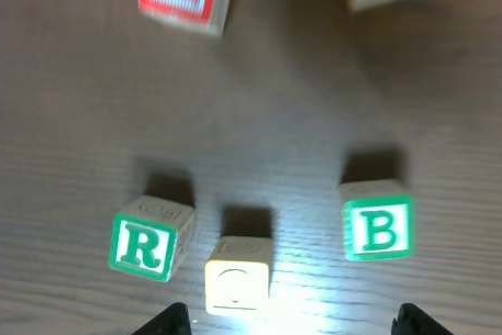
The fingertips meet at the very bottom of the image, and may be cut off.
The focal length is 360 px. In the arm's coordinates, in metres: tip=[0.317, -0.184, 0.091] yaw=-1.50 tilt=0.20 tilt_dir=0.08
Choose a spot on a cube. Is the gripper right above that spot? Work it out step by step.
Cube: pixel (153, 224)
Where the gripper would land: (288, 214)
Error right in the picture: about -0.061 m
Error up in the picture: about 0.003 m
Picture right, in the arm's axes = (cos(yaw), sin(yaw)) = (cos(-1.50), sin(-1.50)) = (0.071, -0.997)
Picture up, in the arm's axes = (-sin(yaw), cos(yaw)) = (0.997, 0.071)
Move = error right * picture right + error up * picture up = -0.061 * (0.071, -0.997) + 0.003 * (0.997, 0.071) = (-0.001, 0.061) m
New position = tip + move = (0.317, -0.184) + (-0.001, 0.061) = (0.316, -0.123) m
Distance to move = sqrt((-0.001)^2 + 0.061^2) = 0.061 m
Lined up (within 0.02 m)? 0.061 >= 0.02, so no
